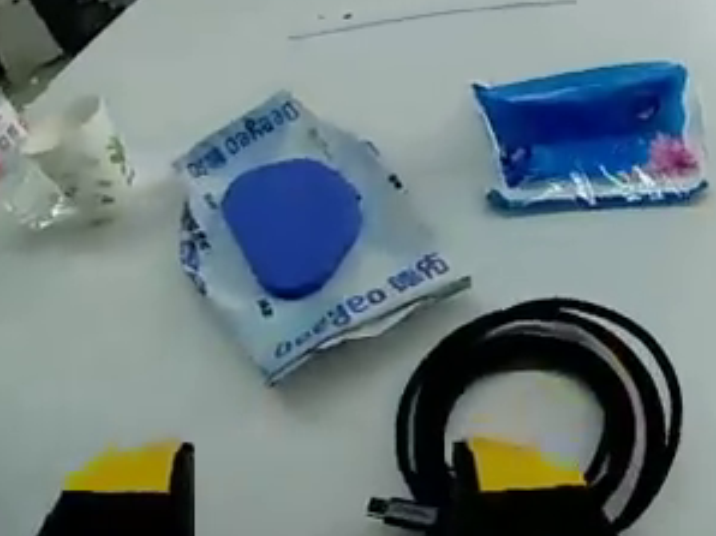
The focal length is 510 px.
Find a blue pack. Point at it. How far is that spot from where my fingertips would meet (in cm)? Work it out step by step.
Where the fingertips would meet: at (360, 439), depth ≈ 12.8 cm
Blue pack: at (306, 251), depth ≈ 26.9 cm
Ahead = object depth - fingertip depth = 26.9 - 12.8 = 14.1 cm
Right of the fingertips ≈ -1.8 cm
Down from the fingertips ≈ -4.5 cm
Straight-line distance = √(ahead² + right² + down²) = √(14.1² + (-1.8)² + (-4.5)²) = 14.9 cm
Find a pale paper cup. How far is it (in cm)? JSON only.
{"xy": [78, 145], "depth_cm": 32.1}
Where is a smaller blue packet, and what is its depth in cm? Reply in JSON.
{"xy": [601, 138], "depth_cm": 25.1}
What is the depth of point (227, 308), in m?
0.260
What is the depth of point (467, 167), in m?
0.291
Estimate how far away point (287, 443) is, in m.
0.206
